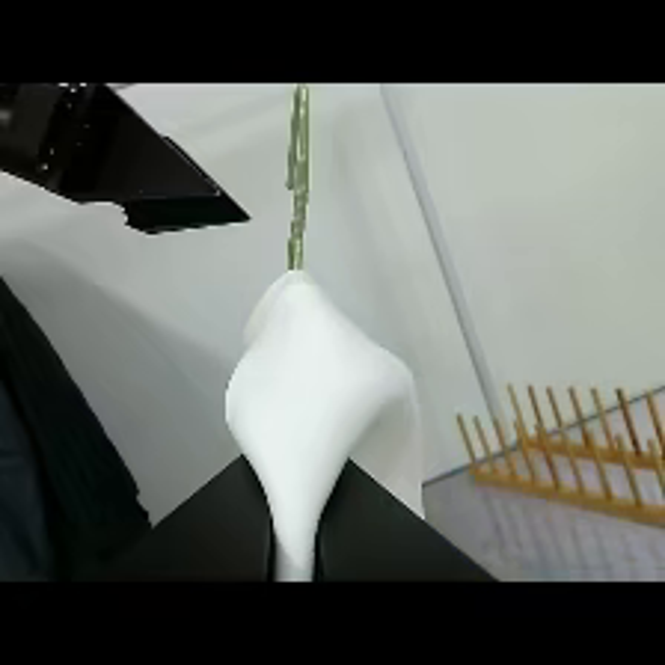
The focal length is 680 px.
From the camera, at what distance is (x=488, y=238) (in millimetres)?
1402

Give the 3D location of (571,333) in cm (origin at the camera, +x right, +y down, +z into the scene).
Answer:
(58.6, -6.5, 140.9)

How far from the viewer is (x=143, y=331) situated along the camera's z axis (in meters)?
1.52

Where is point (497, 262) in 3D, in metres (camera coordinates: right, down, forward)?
(0.431, -0.212, 1.405)

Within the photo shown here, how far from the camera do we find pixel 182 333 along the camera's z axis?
1514 millimetres

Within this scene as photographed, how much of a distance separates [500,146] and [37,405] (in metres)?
1.18

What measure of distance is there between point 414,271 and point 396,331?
13.3 centimetres

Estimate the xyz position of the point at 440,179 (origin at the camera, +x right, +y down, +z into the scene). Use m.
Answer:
(0.315, -0.385, 1.405)

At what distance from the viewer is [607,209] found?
1.36 meters

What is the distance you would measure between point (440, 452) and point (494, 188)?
567 mm

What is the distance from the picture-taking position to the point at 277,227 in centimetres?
145.6

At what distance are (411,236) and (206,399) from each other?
0.58 meters

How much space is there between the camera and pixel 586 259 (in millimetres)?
1381

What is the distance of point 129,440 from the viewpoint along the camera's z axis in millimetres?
1604

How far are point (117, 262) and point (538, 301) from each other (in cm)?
90.3

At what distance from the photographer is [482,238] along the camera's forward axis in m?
1.41

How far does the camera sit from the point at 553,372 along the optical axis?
4.666 feet
